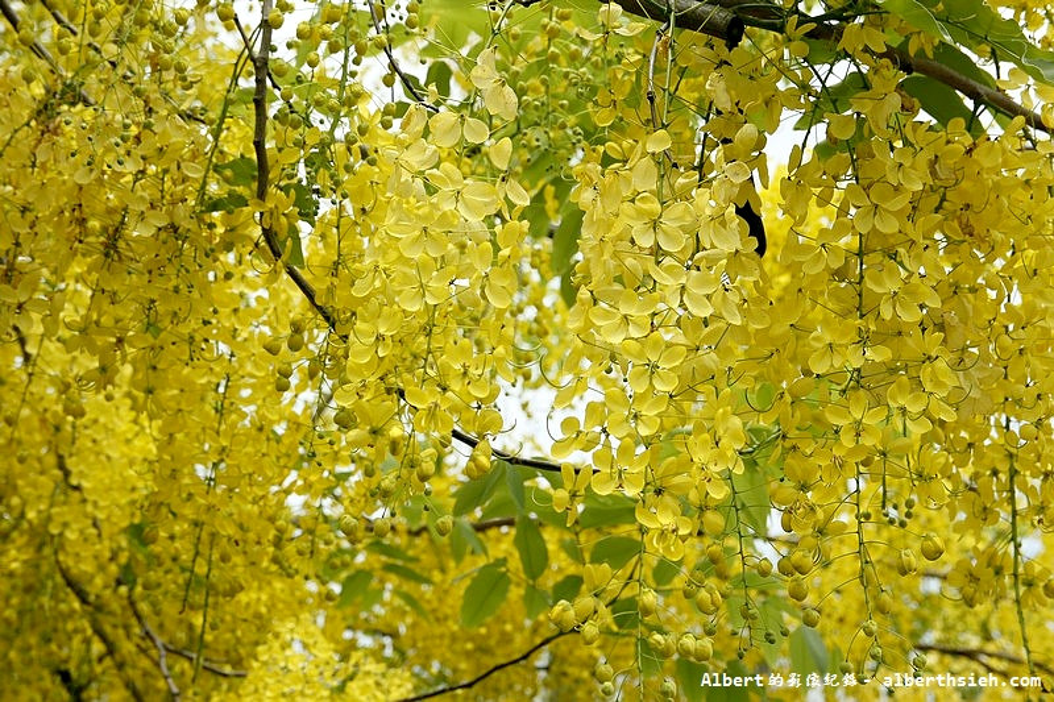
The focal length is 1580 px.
**Question:** Is the small green leaflet at 485,594 more than 0.1 metres in width? Yes or no?
**Answer:** No.

**Question:** which is nearer, the green leaf at 940,100 or the small green leaflet at 485,594
Tell me briefly.
**Answer:** Closer: the green leaf

